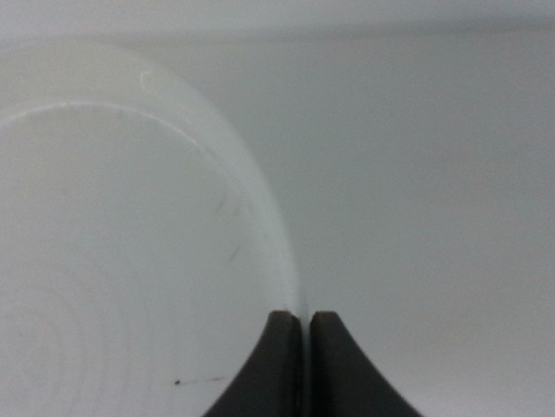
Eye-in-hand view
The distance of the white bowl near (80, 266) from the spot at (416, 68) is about 0.213 meters.
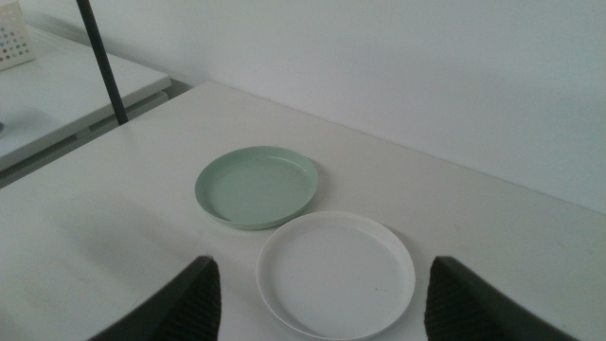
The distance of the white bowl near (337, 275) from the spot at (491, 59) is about 0.351 meters.
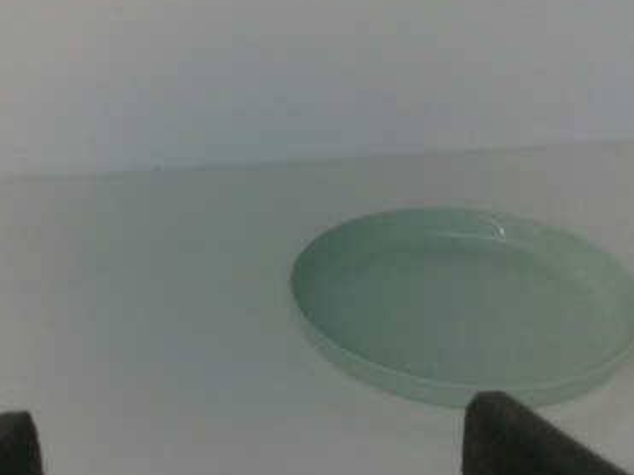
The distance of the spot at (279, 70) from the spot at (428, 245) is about 0.192 meters.
